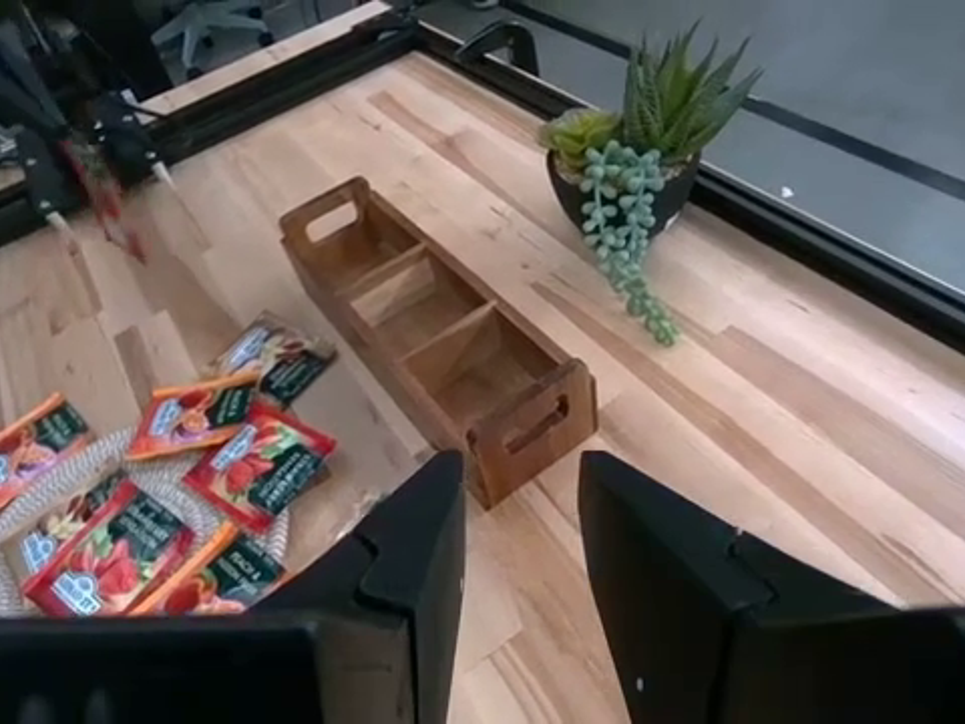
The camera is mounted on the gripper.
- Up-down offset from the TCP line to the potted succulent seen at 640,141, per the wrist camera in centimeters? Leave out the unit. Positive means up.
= +4.3
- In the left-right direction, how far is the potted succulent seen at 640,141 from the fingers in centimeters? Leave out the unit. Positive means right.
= +9.2
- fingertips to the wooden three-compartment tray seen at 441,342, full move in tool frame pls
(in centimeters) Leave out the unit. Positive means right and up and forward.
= (-2.7, -6.2, +25.0)
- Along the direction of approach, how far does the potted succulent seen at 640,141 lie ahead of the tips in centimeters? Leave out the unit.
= 32.1
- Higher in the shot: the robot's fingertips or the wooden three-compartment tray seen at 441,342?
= the wooden three-compartment tray seen at 441,342
